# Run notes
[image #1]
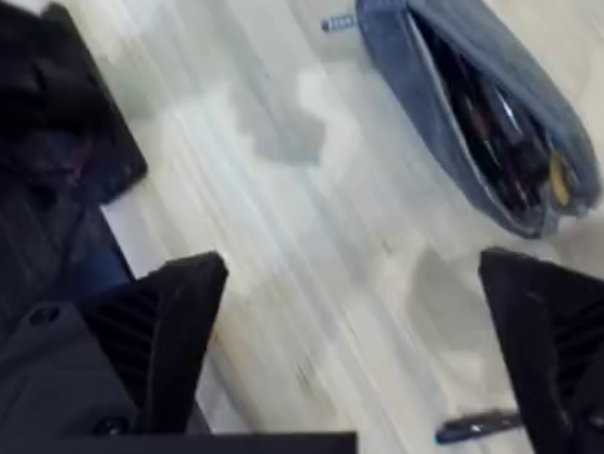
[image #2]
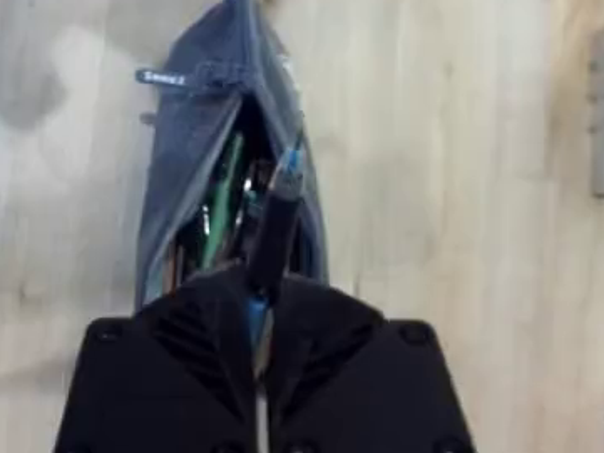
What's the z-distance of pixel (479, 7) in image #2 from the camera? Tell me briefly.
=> Around 18 inches.
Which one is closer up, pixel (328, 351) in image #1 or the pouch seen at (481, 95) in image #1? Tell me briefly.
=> the pouch seen at (481, 95) in image #1
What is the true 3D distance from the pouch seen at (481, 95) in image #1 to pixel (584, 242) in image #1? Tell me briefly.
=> Looks like 5 inches.
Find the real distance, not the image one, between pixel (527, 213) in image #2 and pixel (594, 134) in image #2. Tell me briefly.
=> About 3 inches.
